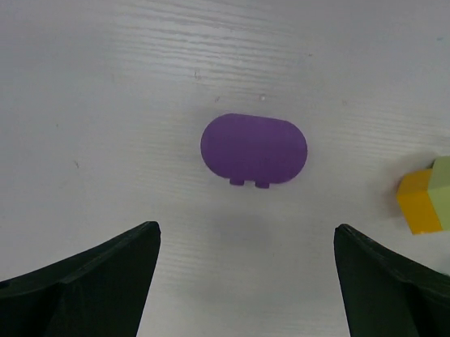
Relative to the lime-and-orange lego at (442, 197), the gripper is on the left.
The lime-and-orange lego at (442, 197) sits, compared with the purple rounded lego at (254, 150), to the right in the photo.
